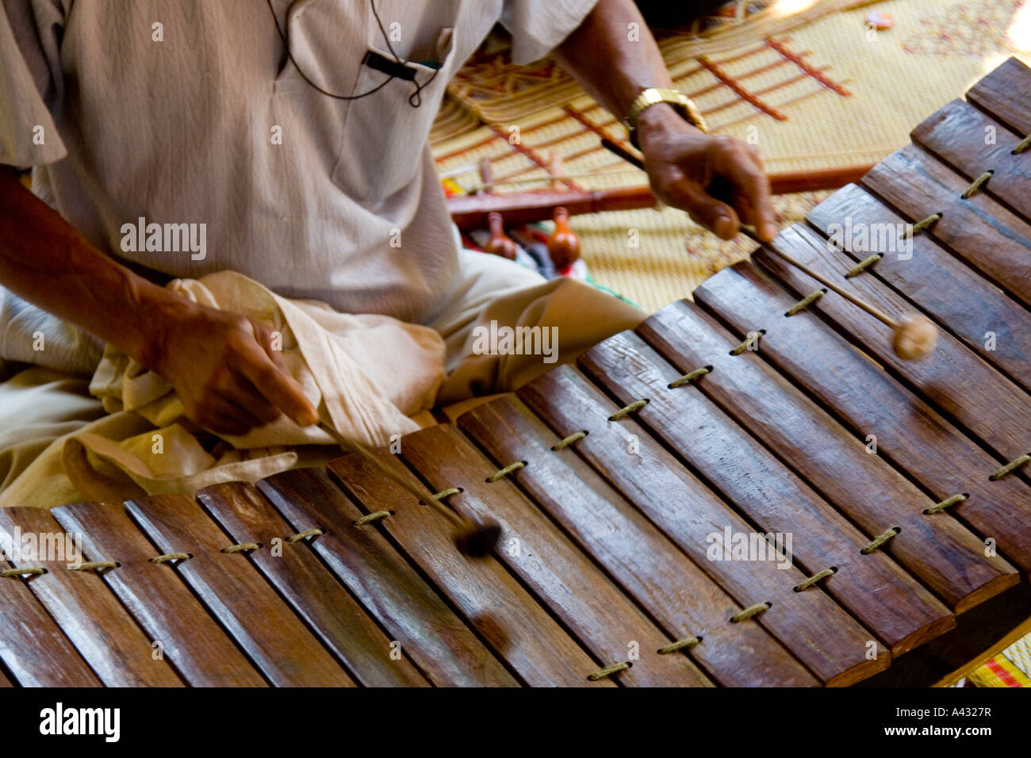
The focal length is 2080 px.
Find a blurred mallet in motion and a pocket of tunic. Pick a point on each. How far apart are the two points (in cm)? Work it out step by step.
Blurred mallet in motion: pixel (904, 331), depth: about 162.2 cm
Pocket of tunic: pixel (391, 128), depth: about 174.8 cm
Difference in the image plane: about 44.3 cm
Depth difference = 174.8 - 162.2 = 12.6 cm
Distance = sqrt(difference in the image plane^2 + depth difference^2) = sqrt(44.3^2 + 12.6^2) = 46.1 cm
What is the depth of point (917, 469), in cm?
158.2
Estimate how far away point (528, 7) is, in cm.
183.4
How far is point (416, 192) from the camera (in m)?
1.85
